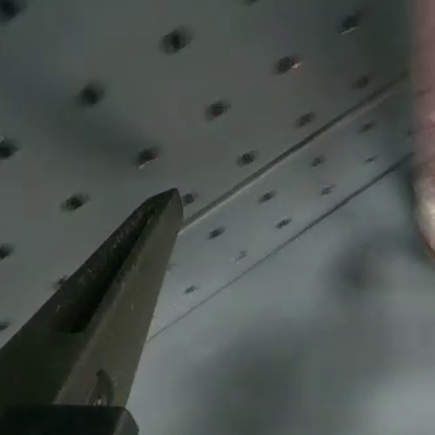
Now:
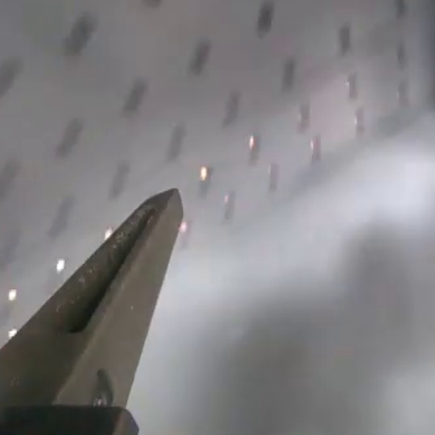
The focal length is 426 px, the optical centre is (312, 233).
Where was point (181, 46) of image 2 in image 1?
[191, 105]
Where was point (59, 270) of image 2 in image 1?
hidden
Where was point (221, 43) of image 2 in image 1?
[234, 99]
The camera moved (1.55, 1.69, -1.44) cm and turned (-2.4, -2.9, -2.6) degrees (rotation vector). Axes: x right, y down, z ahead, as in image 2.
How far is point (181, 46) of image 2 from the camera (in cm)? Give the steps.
In image 1: (191, 105)
Lens distortion: small
With the camera's turn undone = (191, 105) rotated by (2.4, 2.9, 2.6) degrees = (219, 82)
Shift in x = 219 - 181 = 38 px
Pixels from centre = 219 - 312 = -93 px
Depth = (focal length * move right - pixels from centre * move ahead) / shift = (426 * 1.55 - (-93) * (-1.44)) / 38 = (660.3 - 133.92) / 38 = 526.38 / 38 = 13.9 cm
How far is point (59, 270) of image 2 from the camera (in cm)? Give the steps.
In image 1: hidden, so can't triangulate
Depth ~ 18.1 cm
